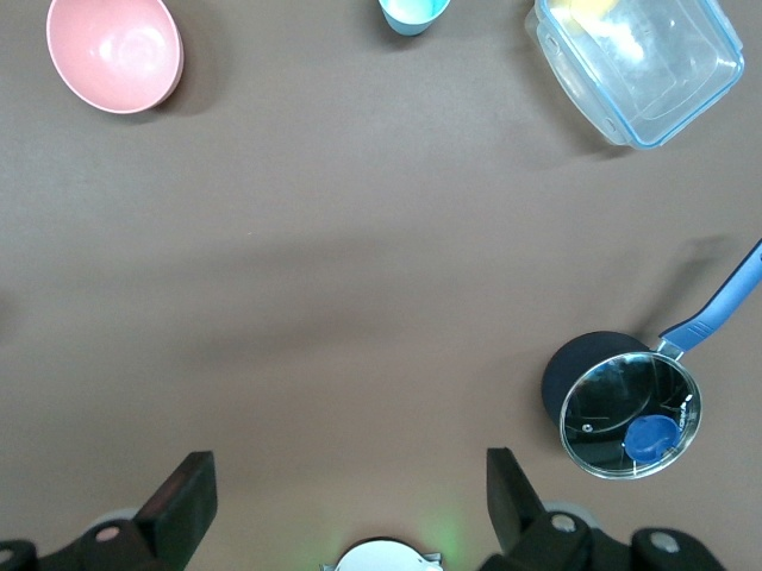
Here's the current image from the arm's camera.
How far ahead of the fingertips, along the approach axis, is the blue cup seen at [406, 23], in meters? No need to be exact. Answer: Close to 0.34m.
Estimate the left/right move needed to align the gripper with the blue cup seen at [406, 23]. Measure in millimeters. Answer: Around 37mm right.
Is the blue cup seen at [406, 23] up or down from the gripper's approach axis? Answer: The gripper should go up.
